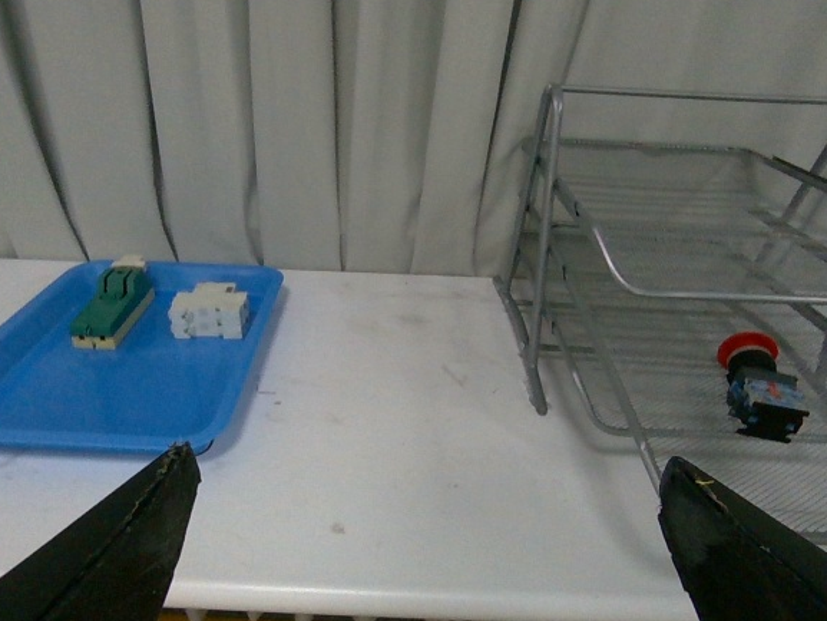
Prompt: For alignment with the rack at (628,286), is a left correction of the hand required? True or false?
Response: False

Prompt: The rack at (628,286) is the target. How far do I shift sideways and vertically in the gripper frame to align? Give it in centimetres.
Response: Right: 17.1 cm, down: 10.0 cm

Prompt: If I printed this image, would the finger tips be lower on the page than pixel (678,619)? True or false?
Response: False

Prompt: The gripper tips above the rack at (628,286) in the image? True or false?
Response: False

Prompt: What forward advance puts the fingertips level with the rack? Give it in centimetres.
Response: ~27.8 cm

